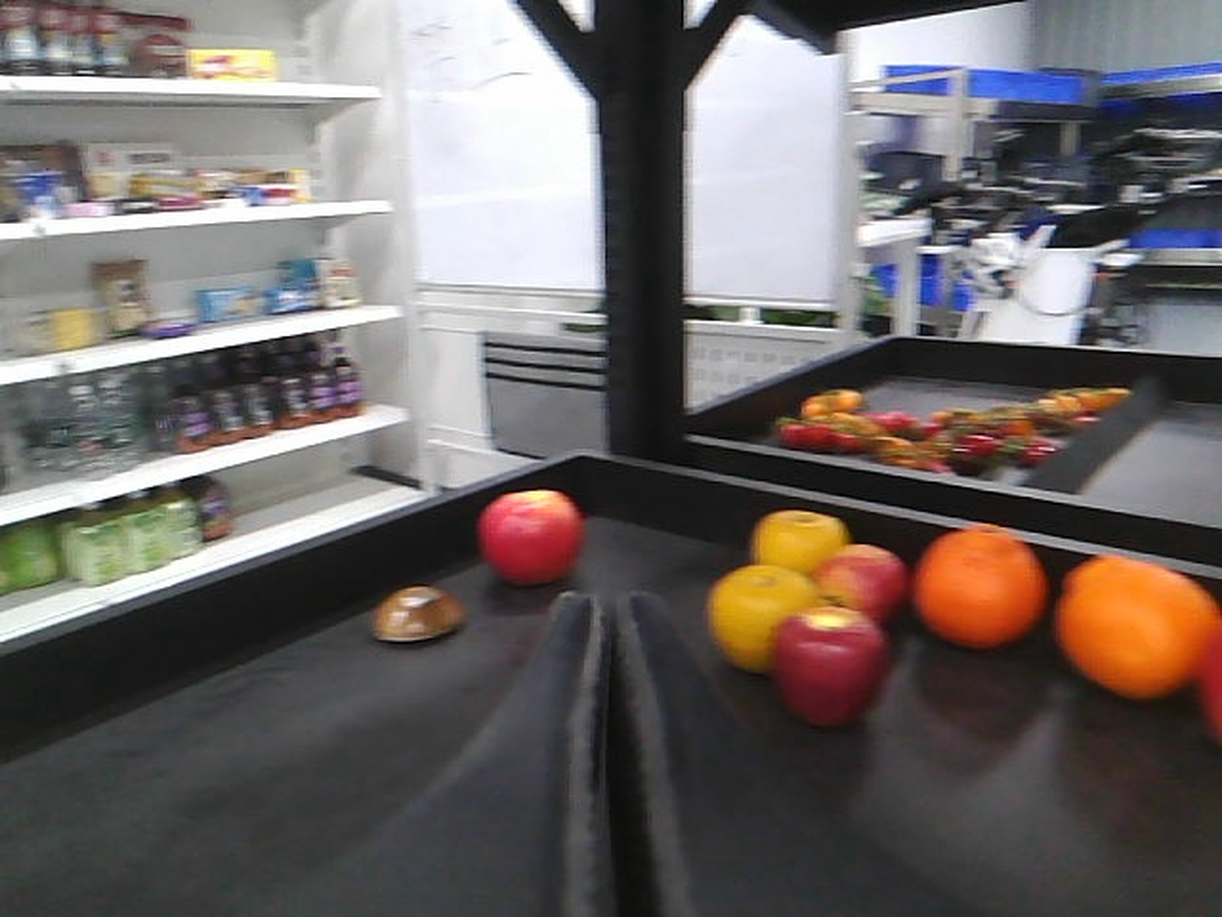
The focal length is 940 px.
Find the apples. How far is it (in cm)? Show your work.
Pixel: (533, 533)
Edge pixels: (478, 536), (583, 536)
Size in pixels = 583 − 478 = 105 px
Physical size ≈ 9.8 cm
Depth = focal length × physical size / size in pixels = 940 × 9.8 / 105 = 87.7 cm
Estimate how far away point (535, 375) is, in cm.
214.1
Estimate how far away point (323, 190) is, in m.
2.893
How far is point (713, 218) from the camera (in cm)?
174.3
